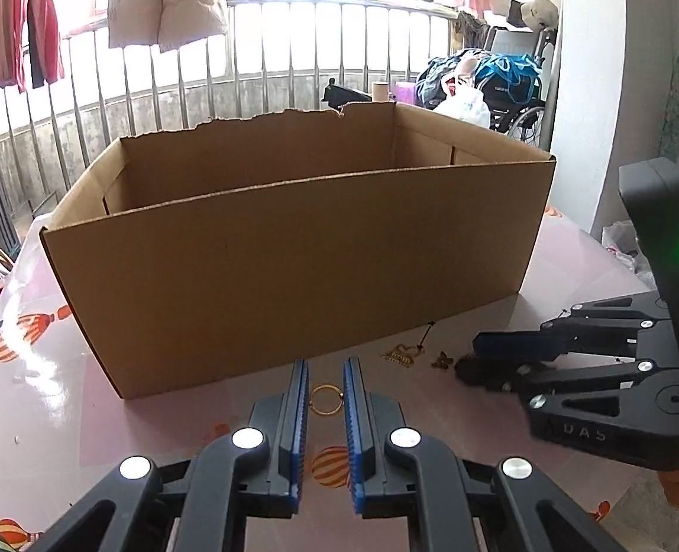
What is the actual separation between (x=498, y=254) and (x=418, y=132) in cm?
17.5

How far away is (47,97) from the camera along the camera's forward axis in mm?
1269

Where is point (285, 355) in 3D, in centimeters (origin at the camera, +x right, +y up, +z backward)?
(-3.1, -4.6, -20.6)

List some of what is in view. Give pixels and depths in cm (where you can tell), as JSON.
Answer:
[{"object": "pink balloon-print tablecloth", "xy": [159, 425], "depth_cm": 17.0}, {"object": "gold ring", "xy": [325, 400]}, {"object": "open cardboard box", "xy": [295, 258], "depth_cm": 16.9}]

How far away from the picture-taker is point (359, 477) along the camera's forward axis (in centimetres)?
7.1

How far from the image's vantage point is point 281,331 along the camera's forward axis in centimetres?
19.3

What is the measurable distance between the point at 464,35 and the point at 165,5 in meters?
1.812

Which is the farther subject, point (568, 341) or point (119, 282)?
point (568, 341)

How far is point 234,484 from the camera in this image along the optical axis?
2.45 inches

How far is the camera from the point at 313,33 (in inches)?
65.56

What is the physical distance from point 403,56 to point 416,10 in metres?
0.321

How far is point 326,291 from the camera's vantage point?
188 mm

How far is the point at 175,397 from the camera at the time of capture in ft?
0.615

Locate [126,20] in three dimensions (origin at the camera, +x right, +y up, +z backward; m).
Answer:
(-0.767, 0.943, -0.910)

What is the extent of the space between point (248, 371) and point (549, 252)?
305mm

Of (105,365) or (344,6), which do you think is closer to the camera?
(105,365)

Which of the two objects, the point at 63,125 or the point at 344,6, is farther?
the point at 344,6

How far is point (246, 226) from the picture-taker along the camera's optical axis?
0.491 feet
